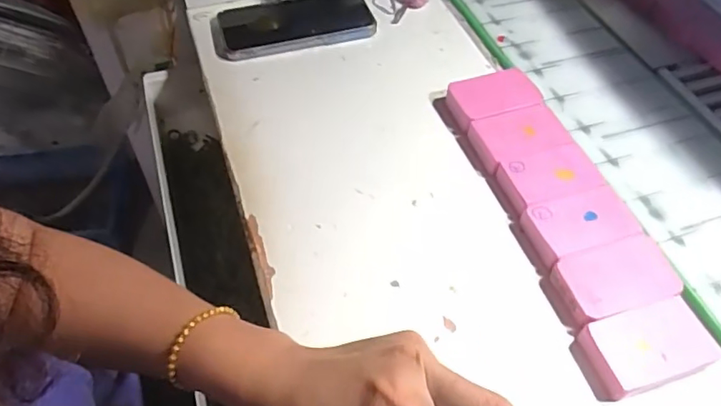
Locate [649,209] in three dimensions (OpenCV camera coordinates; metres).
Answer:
(0.209, 0.005, 0.393)

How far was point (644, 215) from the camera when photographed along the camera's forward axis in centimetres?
39.0

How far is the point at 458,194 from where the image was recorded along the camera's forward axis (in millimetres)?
409

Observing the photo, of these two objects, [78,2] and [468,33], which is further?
[78,2]

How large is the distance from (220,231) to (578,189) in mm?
301

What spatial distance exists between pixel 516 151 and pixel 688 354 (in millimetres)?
174

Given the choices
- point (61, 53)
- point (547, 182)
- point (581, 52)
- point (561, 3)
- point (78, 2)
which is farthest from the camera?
point (61, 53)

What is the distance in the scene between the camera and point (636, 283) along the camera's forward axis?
34.4 cm

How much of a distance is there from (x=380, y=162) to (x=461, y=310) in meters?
0.136

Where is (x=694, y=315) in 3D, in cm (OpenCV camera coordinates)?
(20.6, 6.9, 33.5)

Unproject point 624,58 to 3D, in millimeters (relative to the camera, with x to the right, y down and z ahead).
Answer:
(243, -134, 501)

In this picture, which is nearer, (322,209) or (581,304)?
(581,304)

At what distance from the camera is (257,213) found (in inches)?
15.54

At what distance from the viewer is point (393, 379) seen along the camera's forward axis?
0.758ft

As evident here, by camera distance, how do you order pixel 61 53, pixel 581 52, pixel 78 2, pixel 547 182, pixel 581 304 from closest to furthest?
pixel 581 304
pixel 547 182
pixel 581 52
pixel 78 2
pixel 61 53

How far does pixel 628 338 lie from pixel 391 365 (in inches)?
6.63

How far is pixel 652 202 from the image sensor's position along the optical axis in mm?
396

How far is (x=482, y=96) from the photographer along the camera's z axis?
17.48 inches

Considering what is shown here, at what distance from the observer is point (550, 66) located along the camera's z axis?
48.8cm

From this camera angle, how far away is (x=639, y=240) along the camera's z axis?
0.361 m

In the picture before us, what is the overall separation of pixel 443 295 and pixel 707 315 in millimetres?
164

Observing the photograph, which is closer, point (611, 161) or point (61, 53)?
point (611, 161)

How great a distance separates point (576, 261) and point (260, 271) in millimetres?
210
